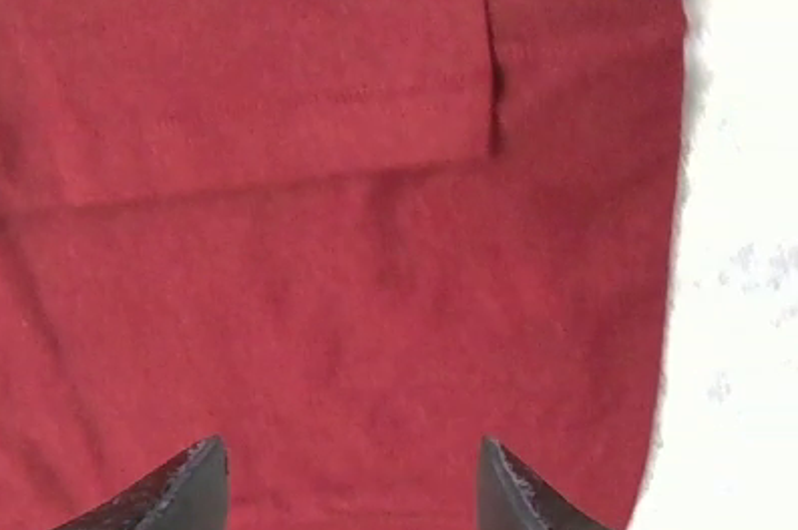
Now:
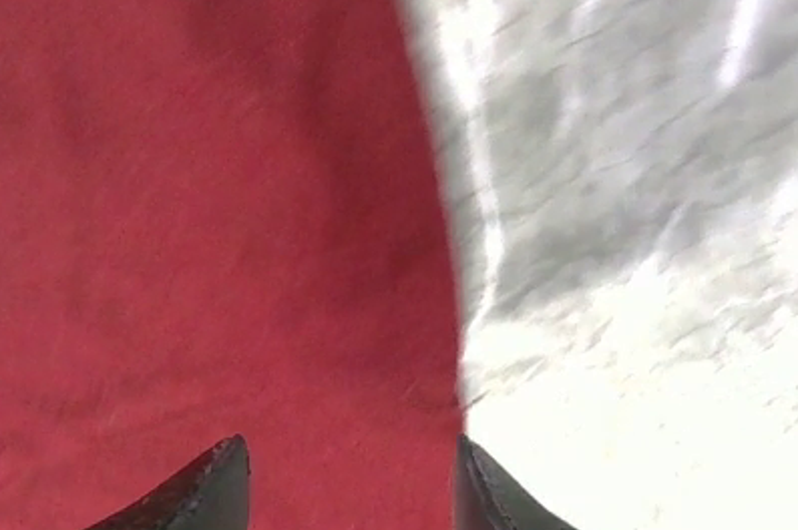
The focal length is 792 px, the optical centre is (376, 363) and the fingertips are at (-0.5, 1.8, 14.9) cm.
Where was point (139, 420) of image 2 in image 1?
[377, 509]
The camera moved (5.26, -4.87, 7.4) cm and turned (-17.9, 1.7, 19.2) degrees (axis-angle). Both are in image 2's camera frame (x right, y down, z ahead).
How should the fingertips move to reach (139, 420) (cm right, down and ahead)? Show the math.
Same point in image 1: (377, 509)
Lens distortion: small
Corrected for the turn = (377, 509) rotated by (17.9, -1.7, -19.2) degrees = (360, 259)
Disparity in x = 360 − 139 = 221 px
Pixels from centre = 360 − 376 = -16 px
Depth = (focal length × move right − pixels from centre × move ahead) / disparity = (792 × 5.26 − (-16) × 7.4) / 221 = (4165.92 − (-118.4)) / 221 = 4284.32 / 221 = 19.4 cm
Right of the camera = (x − centre x) × depth / focal length = (139 − 376) × 19.4 / 792 = -5.8 cm
Down from the camera = (y − centre y) × depth / focal length = (420 − 363) × 19.4 / 792 = 1.4 cm
From the fingertips = (right, down, depth) − fingertips = (-5.8, 1.4, 19.4) − (-0.5, 1.8, 14.9) = (-5.3, -0.4, 4.5) cm
Between the fingers? no
